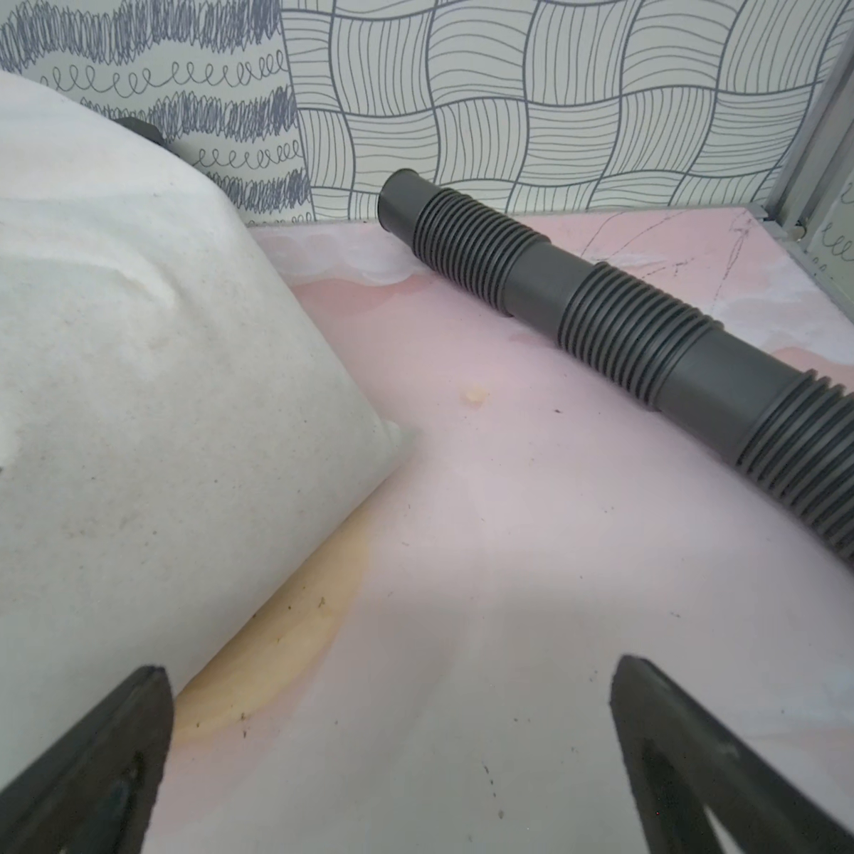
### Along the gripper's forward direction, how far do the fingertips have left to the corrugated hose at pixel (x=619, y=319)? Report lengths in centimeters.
About 16.4 centimeters.

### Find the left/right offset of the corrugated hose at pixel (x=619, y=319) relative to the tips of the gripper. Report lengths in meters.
Best guess: 0.110 meters to the right.

